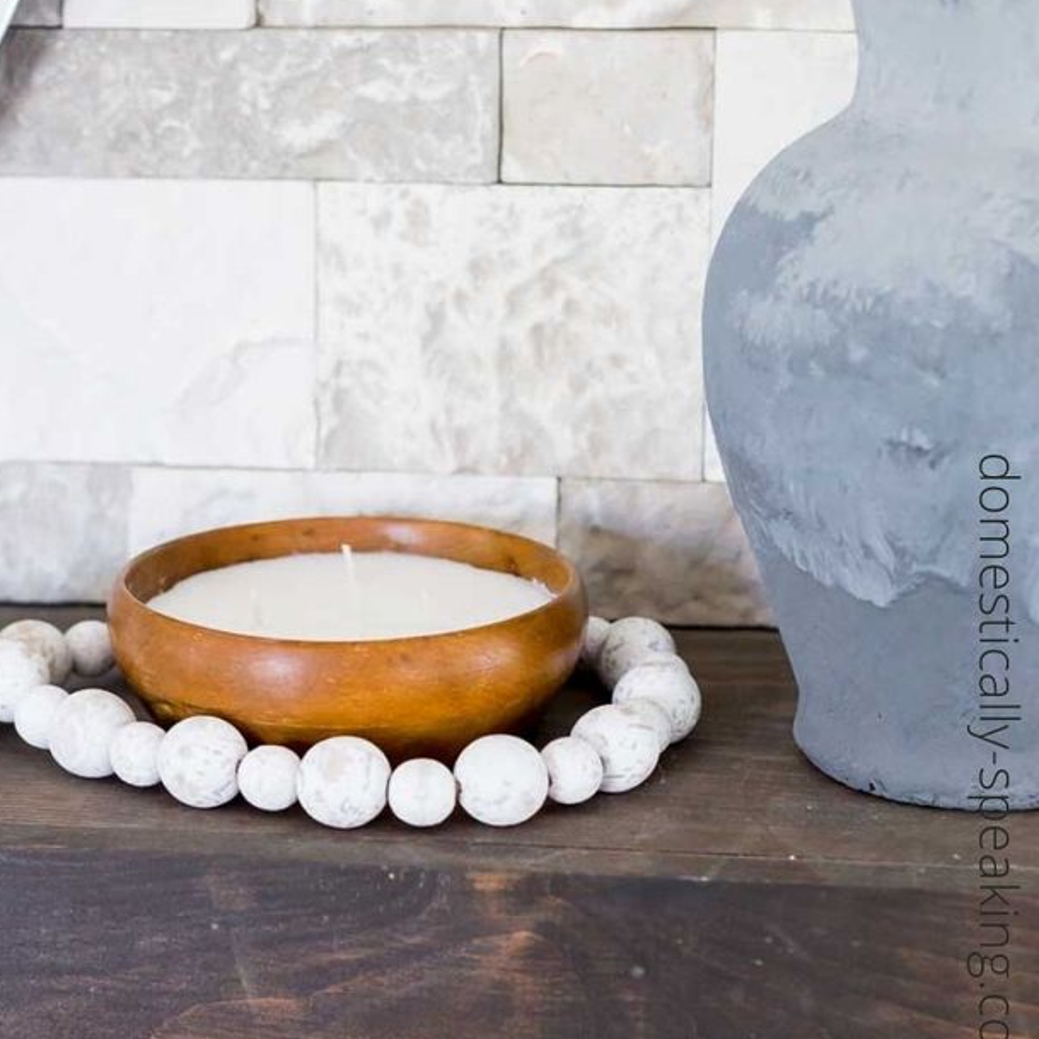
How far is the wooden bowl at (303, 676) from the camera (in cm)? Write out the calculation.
Edges: (108, 608), (581, 650)
Physical size ≈ 17.0 cm
Apparent size = √((581 - 108)² + (650 - 608)²) = 475 px
Focal length ≈ 1960 px
Distance = focal length · physical size / apparent size = 1960 · 17.0 / 475 = 70.1 cm
